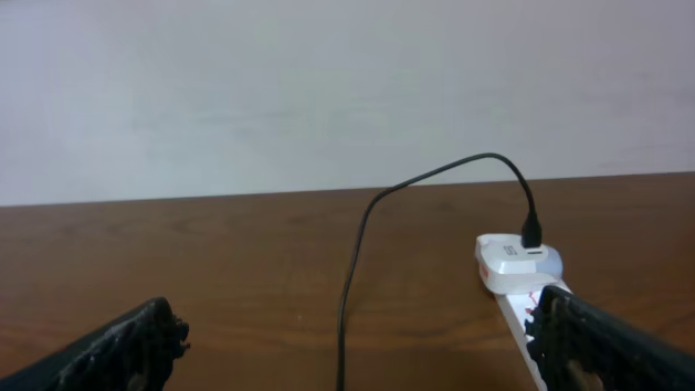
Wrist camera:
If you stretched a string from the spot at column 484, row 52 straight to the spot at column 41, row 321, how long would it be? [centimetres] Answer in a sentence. That's roughly 66.7 centimeters.
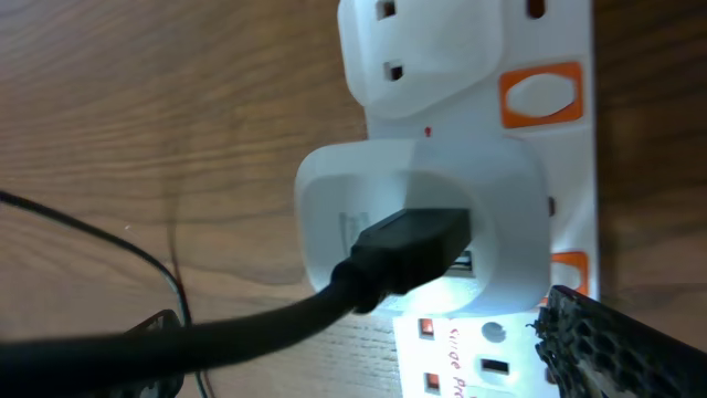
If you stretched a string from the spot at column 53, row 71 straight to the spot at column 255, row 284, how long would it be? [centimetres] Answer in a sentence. That's roughly 21.1 centimeters.
